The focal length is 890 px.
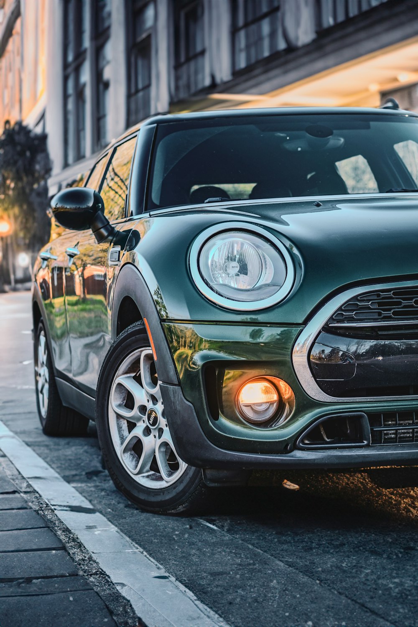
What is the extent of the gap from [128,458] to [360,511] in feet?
3.01

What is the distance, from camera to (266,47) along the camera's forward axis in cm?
1806

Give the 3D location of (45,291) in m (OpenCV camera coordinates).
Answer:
(-0.94, -0.13, 5.15)

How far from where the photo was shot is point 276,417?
113 inches

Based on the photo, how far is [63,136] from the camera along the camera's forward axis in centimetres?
3594

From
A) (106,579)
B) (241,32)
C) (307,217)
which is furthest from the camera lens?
(241,32)

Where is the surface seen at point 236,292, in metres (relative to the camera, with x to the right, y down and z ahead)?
(0.09, -0.07, 2.91)

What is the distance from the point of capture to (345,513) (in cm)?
331

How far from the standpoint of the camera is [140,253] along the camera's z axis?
333 centimetres

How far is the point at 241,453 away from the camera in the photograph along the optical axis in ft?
9.46

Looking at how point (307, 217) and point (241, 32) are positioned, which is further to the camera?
point (241, 32)

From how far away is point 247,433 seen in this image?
2.88 meters

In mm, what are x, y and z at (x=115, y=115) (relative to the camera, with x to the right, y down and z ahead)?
(-2949, -6289, 28344)

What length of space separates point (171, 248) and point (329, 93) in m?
15.6

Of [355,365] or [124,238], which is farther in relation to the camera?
[124,238]

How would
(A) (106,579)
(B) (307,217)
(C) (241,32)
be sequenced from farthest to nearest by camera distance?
(C) (241,32), (B) (307,217), (A) (106,579)

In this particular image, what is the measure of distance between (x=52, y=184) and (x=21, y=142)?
9.49 feet

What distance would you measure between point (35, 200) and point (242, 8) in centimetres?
2122

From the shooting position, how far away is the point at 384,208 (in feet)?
10.7

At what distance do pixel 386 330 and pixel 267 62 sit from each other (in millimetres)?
15856

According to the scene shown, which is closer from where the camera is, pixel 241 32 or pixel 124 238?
pixel 124 238

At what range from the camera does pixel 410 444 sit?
2.86 meters

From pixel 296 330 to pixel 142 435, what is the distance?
0.91 meters
